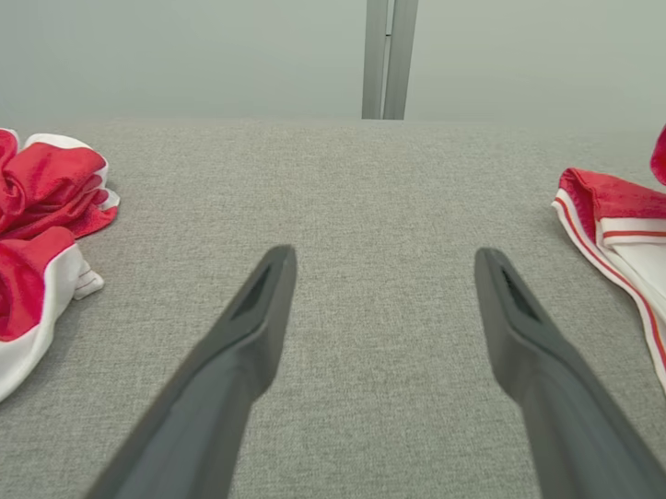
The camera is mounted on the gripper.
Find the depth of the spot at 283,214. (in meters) The depth is 0.305 metres.
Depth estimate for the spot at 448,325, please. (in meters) Close to 0.232 metres.
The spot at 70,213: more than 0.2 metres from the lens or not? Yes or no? yes
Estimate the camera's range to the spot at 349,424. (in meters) The camera is 0.195 metres from the spot at 349,424.
